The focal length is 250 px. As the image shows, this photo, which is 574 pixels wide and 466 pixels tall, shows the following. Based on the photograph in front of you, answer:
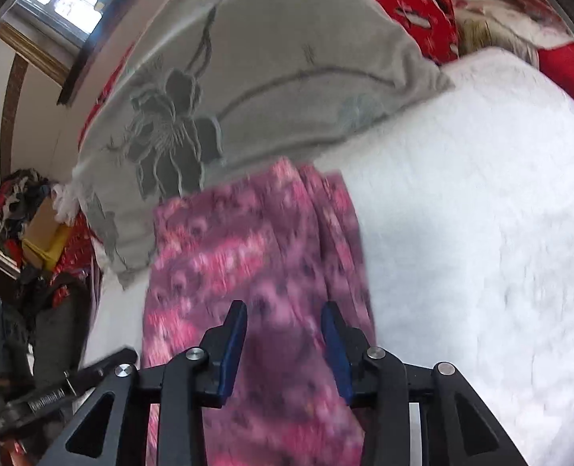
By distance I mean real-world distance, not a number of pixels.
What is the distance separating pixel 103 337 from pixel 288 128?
538 mm

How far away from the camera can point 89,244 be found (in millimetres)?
620

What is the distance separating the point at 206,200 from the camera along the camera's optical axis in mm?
224

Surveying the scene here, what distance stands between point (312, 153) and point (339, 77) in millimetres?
84

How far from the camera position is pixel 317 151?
0.785 ft

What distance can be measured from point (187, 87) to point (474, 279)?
0.295m

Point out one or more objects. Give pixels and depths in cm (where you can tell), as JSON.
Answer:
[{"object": "garment", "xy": [260, 257]}, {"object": "grey flowered pillow", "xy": [236, 70], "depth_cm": 19.3}]

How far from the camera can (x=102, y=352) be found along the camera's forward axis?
0.348 metres

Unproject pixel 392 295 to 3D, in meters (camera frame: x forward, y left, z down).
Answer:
(0.130, -0.062, 0.036)

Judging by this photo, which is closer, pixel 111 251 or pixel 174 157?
pixel 174 157

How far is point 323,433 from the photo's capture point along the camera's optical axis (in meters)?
0.089

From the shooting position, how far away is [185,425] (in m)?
0.043

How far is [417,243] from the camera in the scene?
0.137 meters

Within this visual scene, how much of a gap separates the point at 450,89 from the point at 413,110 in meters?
0.056

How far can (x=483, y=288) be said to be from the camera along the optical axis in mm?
97

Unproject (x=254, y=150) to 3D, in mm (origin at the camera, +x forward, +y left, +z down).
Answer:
(239, 33, -85)

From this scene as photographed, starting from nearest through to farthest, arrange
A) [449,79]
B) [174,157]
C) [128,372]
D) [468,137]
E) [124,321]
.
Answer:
[128,372] → [468,137] → [449,79] → [174,157] → [124,321]
